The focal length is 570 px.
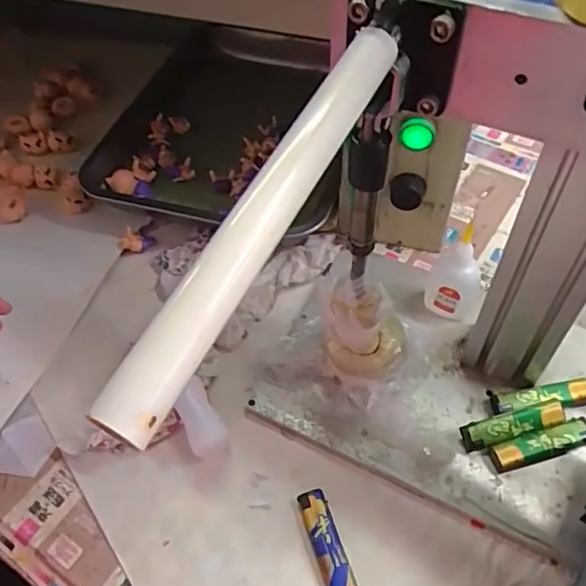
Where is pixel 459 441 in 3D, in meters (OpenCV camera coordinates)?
(0.129, 0.115, 0.441)

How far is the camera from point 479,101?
0.292 meters

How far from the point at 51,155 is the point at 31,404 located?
1.061ft

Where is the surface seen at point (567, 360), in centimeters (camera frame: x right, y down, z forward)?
(23.1, 5.7, 47.7)

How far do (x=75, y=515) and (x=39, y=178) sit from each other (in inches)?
15.39

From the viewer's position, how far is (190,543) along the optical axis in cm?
41.5

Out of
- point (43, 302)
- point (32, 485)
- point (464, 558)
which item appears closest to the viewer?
point (464, 558)

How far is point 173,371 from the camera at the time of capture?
17.1 cm

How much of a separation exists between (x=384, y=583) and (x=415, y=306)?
236mm

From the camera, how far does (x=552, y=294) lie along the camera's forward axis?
38.7cm

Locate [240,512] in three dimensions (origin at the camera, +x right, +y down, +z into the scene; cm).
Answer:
(-4.0, 16.5, 42.6)

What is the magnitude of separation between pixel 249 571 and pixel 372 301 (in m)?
0.211

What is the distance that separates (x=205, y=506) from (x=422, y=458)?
0.169m

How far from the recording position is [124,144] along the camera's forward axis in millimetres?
664

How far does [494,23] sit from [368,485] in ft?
1.054

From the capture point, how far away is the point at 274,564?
405 mm

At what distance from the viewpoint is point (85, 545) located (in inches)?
16.40

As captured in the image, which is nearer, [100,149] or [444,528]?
[444,528]

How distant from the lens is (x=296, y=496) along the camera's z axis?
1.409 ft

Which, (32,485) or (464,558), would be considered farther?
(32,485)

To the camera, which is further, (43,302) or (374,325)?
(43,302)

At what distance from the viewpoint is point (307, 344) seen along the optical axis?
0.486m

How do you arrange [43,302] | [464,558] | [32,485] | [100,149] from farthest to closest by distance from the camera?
[100,149]
[43,302]
[32,485]
[464,558]
